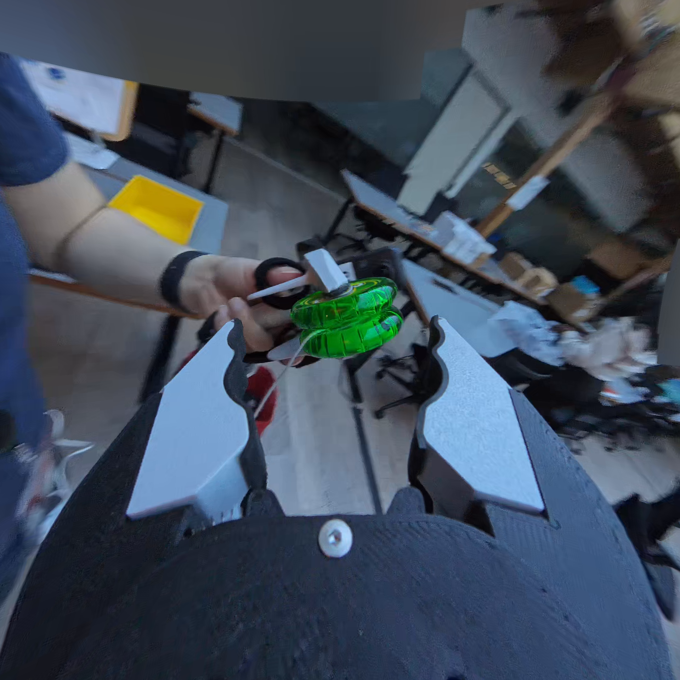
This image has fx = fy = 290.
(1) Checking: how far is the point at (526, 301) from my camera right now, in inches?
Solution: 185.7in
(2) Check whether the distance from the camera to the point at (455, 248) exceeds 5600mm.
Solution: no
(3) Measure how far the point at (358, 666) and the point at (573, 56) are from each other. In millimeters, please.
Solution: 6217mm
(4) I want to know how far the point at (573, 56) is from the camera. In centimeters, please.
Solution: 381.2cm
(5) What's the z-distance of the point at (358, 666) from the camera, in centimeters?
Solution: 3.8cm
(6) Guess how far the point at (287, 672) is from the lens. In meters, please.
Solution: 0.037m
